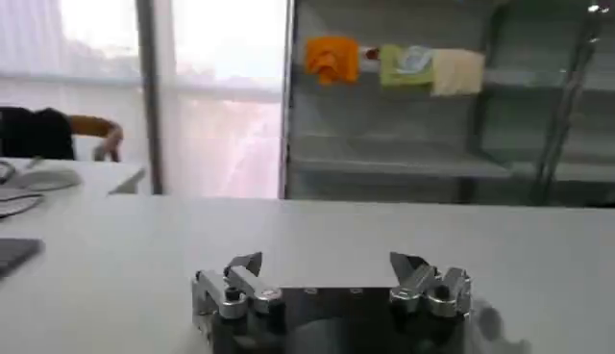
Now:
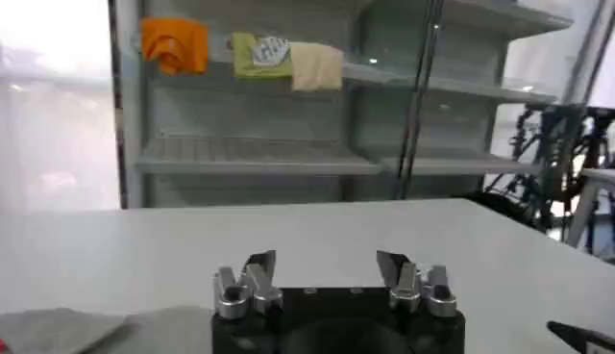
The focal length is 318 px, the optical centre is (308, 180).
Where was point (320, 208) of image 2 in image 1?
[492, 209]
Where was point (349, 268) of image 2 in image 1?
[554, 264]
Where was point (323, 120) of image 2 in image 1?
[446, 122]
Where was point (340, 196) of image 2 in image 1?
[459, 198]
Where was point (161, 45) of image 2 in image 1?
[322, 59]
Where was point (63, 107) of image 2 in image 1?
[219, 112]
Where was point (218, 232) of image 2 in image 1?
[419, 224]
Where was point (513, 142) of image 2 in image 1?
out of view
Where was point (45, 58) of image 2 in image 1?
[209, 72]
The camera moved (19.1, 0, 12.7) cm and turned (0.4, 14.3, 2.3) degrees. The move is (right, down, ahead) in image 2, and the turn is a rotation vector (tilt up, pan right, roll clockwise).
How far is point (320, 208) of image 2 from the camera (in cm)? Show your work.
Match in image 1: (492, 209)
Lens distortion: small
Without the rotation = (492, 209) rotated by (-0.4, -14.3, -2.3) degrees = (399, 203)
Shift in x = 399 − 320 = 79 px
Pixels from centre = 399 − 308 = 91 px
Depth = (focal length × move right − pixels from centre × move ahead) / shift = (318 × 19.1 − 91 × 12.7) / 79 = (6073.8 − 1155.7) / 79 = 4918.1 / 79 = 62.3 cm
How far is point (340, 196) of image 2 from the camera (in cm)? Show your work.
Match in image 1: (459, 198)
Lens distortion: small
Without the rotation = (459, 198) rotated by (-0.4, -14.3, -2.3) degrees = (371, 195)
Shift in x = 371 − 340 = 31 px
Pixels from centre = 371 − 308 = 63 px
Depth = (focal length × move right − pixels from centre × move ahead) / shift = (318 × 19.1 − 63 × 12.7) / 31 = (6073.8 − 800.1) / 31 = 5273.7 / 31 = 170.1 cm
